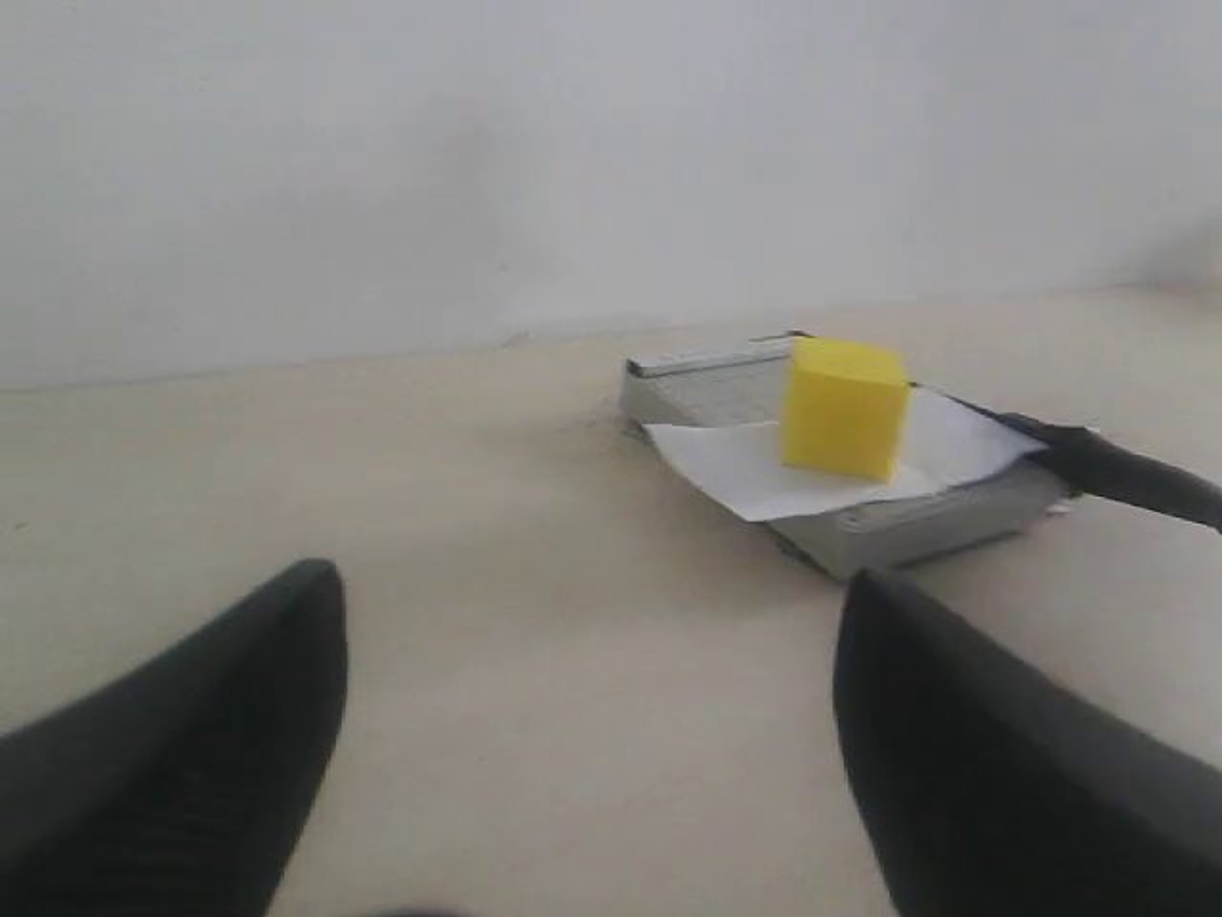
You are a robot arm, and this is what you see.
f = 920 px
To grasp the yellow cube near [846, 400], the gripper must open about 6.7 cm.
